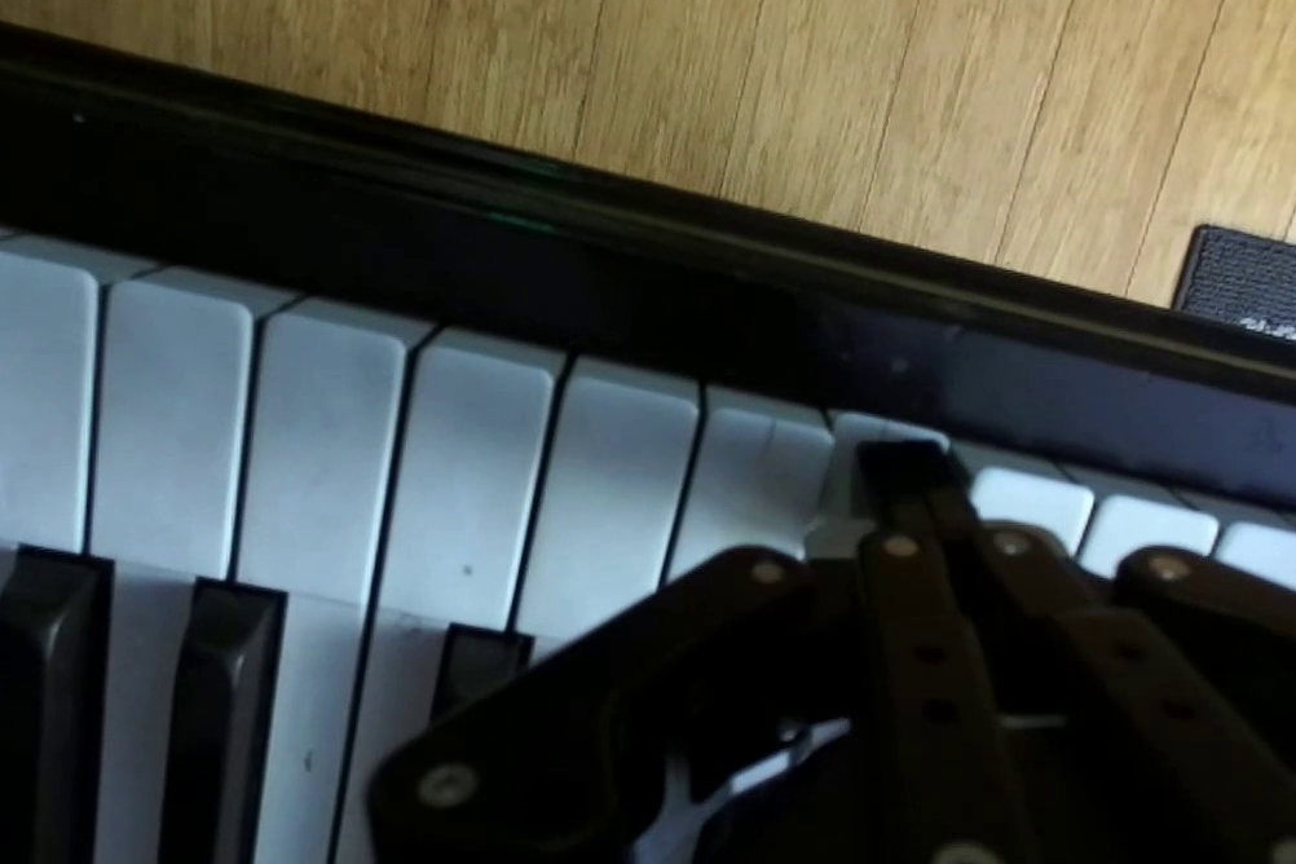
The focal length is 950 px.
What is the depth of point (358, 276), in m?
0.164
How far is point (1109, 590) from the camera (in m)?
0.125
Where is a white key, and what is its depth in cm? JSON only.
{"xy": [625, 435], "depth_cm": 15.7}
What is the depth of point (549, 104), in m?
0.873
